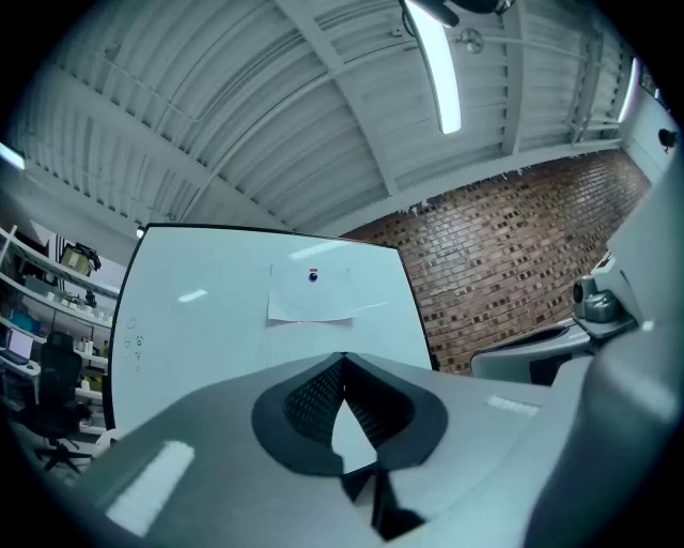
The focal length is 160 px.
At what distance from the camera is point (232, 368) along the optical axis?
32.6cm

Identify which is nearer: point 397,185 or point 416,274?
point 416,274

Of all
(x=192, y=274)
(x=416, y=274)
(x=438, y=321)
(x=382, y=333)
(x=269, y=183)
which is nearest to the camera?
(x=192, y=274)

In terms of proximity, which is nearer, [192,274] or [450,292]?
[192,274]

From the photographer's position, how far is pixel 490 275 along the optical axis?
972mm

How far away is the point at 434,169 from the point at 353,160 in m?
0.984

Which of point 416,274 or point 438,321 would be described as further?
point 416,274

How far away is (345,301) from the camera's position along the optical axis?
543mm

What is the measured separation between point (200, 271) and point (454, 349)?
1.474 m

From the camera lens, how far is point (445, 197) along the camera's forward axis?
134.3 centimetres

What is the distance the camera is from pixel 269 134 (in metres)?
1.053

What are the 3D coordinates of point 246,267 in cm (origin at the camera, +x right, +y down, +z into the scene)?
(-29.3, -1.6, 45.9)

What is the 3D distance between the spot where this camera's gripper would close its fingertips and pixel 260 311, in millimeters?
394

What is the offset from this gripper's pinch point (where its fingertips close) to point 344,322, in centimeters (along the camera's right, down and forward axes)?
(0.5, 10.9, 39.6)

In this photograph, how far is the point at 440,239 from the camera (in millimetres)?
1246

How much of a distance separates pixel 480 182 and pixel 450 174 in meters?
0.328

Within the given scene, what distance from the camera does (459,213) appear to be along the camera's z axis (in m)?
1.232

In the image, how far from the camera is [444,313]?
42.25 inches

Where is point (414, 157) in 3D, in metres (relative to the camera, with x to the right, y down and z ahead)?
(0.782, -1.222, 1.420)

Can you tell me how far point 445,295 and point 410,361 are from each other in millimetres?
800

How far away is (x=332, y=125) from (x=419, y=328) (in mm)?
1610

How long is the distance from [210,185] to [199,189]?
11.5 cm

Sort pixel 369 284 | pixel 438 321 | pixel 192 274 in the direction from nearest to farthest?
pixel 192 274, pixel 369 284, pixel 438 321

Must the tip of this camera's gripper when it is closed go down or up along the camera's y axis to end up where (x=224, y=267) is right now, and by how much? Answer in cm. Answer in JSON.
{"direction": "up", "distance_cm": 7.0}

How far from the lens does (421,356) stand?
0.557 meters

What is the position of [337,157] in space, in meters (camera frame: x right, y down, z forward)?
(-0.034, -1.112, 1.373)

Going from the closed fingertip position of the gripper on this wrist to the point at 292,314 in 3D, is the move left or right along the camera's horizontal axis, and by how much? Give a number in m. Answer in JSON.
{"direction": "left", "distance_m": 0.150}
